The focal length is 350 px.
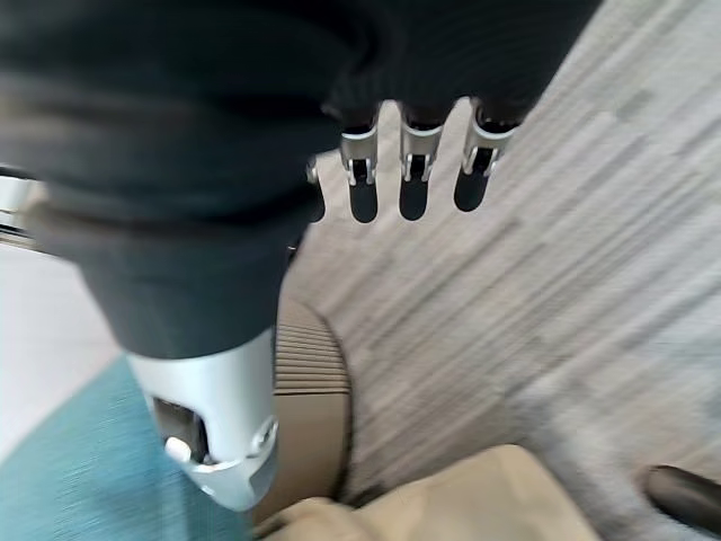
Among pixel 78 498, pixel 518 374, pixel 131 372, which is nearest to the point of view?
pixel 78 498

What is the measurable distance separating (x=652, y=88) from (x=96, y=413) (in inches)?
31.83

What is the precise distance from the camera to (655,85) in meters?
0.552

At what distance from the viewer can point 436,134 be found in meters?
0.143

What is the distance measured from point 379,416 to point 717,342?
0.537 metres

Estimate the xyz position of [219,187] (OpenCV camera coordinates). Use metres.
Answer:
(-0.017, -0.013, 0.047)

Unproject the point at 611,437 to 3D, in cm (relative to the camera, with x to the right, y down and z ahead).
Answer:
(38.2, 21.5, 50.8)

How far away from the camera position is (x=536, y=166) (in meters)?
0.636

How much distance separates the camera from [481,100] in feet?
0.271

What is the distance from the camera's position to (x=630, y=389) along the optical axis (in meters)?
0.505

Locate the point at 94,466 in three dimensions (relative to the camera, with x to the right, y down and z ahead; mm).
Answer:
(-113, 81, 161)

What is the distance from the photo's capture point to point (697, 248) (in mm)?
489

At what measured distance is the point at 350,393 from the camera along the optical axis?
2.575 ft

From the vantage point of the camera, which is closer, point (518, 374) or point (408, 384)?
point (518, 374)

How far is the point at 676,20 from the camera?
549 millimetres

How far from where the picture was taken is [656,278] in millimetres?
510

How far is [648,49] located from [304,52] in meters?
0.801

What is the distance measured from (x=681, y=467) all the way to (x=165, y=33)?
2.220ft

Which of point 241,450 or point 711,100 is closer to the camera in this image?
point 241,450

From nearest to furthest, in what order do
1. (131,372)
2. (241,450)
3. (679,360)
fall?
(241,450) < (131,372) < (679,360)

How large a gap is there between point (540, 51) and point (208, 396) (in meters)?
0.084

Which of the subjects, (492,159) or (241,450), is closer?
(241,450)

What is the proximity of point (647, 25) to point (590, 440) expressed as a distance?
0.671 m
